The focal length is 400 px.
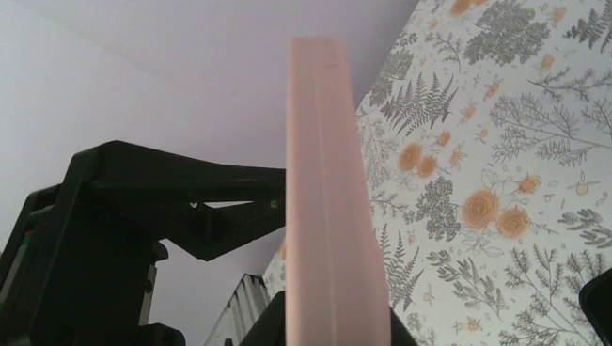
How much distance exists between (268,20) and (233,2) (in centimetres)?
6.1

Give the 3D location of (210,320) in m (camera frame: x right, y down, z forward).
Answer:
(-0.196, 0.303, 0.840)

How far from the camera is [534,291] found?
1.037 ft

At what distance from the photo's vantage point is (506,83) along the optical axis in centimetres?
43.1

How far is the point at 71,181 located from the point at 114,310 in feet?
0.153

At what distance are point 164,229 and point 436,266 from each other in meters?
0.325

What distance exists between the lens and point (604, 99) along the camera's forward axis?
1.077 ft

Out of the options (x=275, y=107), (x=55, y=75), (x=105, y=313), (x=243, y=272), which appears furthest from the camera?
(x=243, y=272)

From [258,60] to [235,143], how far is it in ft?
0.488

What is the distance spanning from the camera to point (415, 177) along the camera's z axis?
1.638ft

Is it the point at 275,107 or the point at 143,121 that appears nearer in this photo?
the point at 143,121

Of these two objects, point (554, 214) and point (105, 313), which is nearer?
point (105, 313)

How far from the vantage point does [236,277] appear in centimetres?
82.7

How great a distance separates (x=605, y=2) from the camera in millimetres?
364

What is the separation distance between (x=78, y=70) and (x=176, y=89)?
0.459ft

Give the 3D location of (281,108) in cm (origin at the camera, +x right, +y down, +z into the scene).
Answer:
(-4.3, -11.5, 72.4)

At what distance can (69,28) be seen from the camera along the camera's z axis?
0.595 meters

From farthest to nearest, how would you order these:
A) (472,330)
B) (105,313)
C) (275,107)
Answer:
(275,107) > (472,330) > (105,313)

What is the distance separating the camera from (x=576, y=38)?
37.5cm

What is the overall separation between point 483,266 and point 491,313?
0.141 ft

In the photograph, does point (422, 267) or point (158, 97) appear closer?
point (422, 267)

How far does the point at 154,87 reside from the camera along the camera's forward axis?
25.79 inches

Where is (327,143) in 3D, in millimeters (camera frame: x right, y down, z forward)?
(3, -5, 61)
